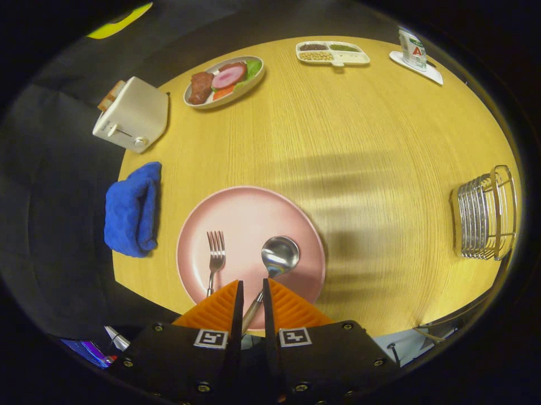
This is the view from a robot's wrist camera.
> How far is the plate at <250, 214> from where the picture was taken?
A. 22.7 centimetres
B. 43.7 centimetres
A
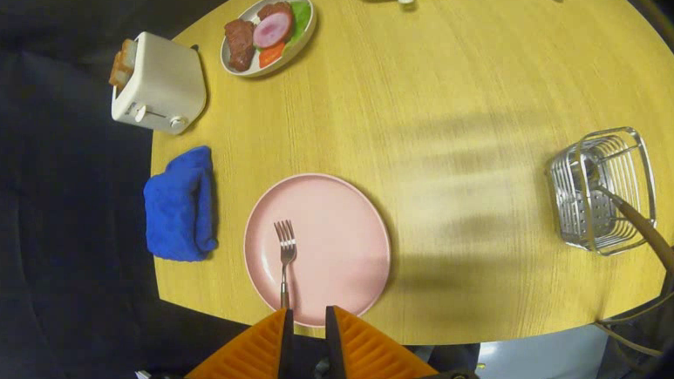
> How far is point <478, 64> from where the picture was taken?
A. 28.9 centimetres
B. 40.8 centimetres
A
